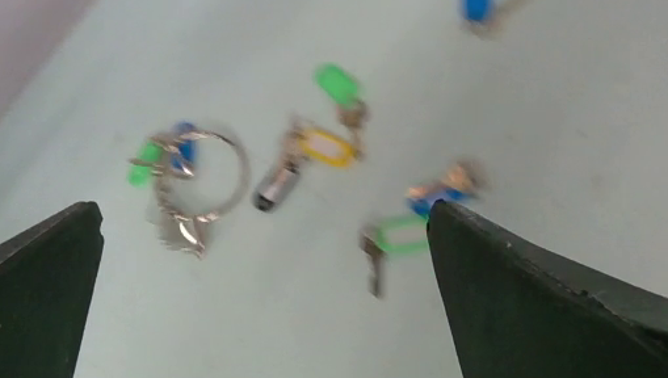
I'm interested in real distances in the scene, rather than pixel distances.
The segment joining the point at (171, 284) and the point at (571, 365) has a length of 0.429 metres.
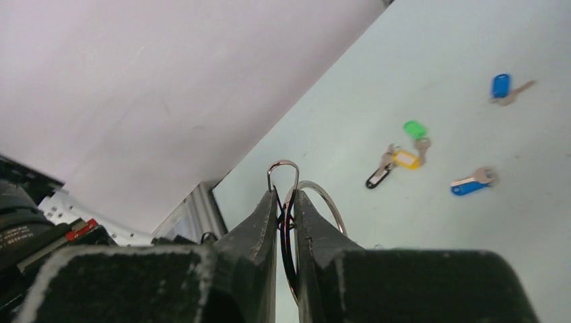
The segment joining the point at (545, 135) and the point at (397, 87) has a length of 0.255 metres.
